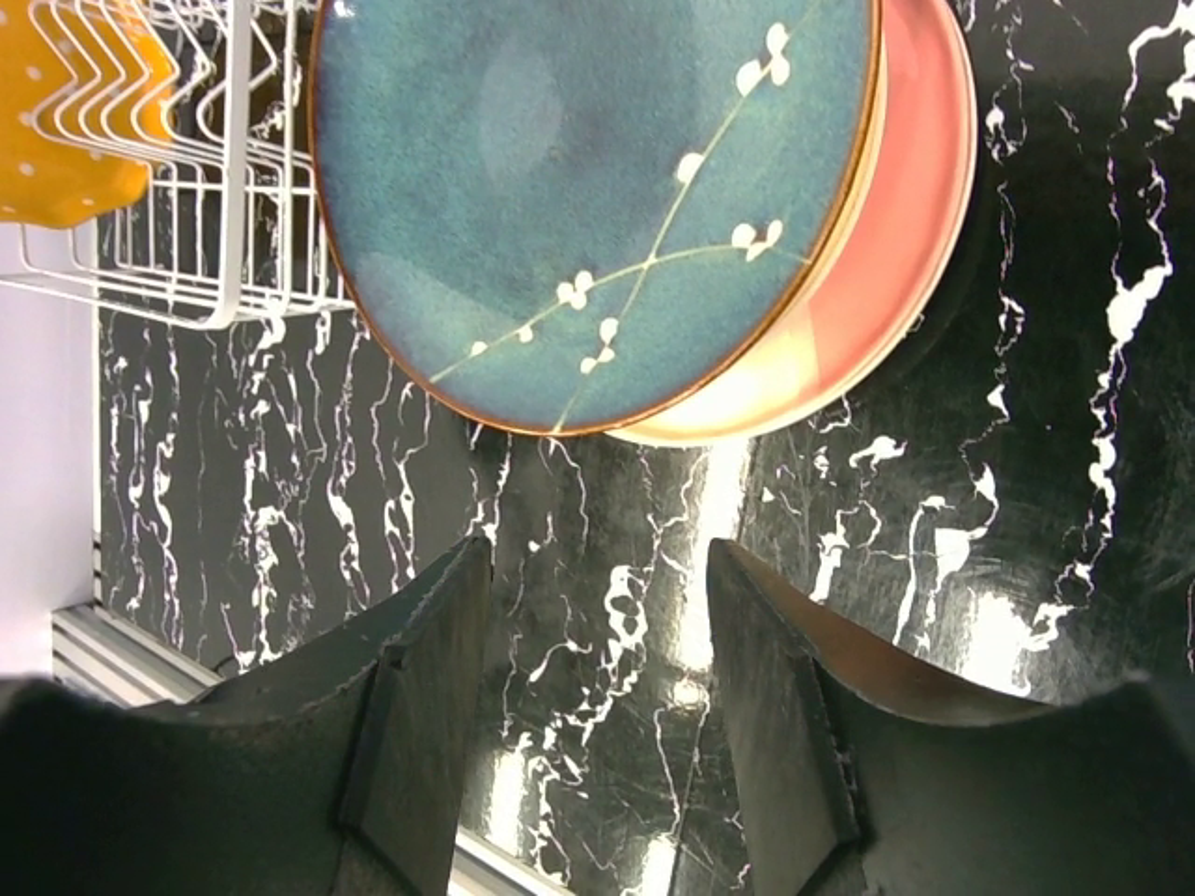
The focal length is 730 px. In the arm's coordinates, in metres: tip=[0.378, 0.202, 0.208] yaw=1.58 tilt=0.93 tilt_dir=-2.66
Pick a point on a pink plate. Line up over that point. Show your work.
Pink plate: pixel (835, 335)
Spot straight below the gripper: (837, 471)
Gap right in the image ≈ 0.010 m
Gap up in the image ≈ 0.054 m
Image right, in the arm's axes = (cos(yaw), sin(yaw)) = (cos(1.58), sin(1.58)) = (-0.009, 1.000)
Image up, in the arm's axes = (-sin(yaw), cos(yaw)) = (-1.000, -0.009)
Move = gap right × image right + gap up × image up = 0.010 × (-0.009, 1.000) + 0.054 × (-1.000, -0.009) = (-0.054, 0.010) m
Target = tip + move = (0.378, 0.202) + (-0.054, 0.010) = (0.324, 0.212) m
Length of the move = √((-0.054)² + 0.010²) = 0.055 m
Lined up before the move (within 0.02 m)? 0.055 ≥ 0.02, so no
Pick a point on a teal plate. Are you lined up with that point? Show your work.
Teal plate: pixel (583, 195)
Spot straight below the gripper: (837, 471)
Gap right in the image ≈ -0.061 m
Gap up in the image ≈ 0.101 m
Image right, in the arm's axes = (cos(yaw), sin(yaw)) = (cos(1.58), sin(1.58)) = (-0.009, 1.000)
Image up, in the arm's axes = (-sin(yaw), cos(yaw)) = (-1.000, -0.009)
Move = gap right × image right + gap up × image up = -0.061 × (-0.009, 1.000) + 0.101 × (-1.000, -0.009) = (-0.100, -0.062) m
Target = tip + move = (0.378, 0.202) + (-0.100, -0.062) = (0.278, 0.140) m
Length of the move = √((-0.100)² + (-0.062)²) = 0.118 m
Lined up (within 0.02 m)? 0.118 ≥ 0.02, so no
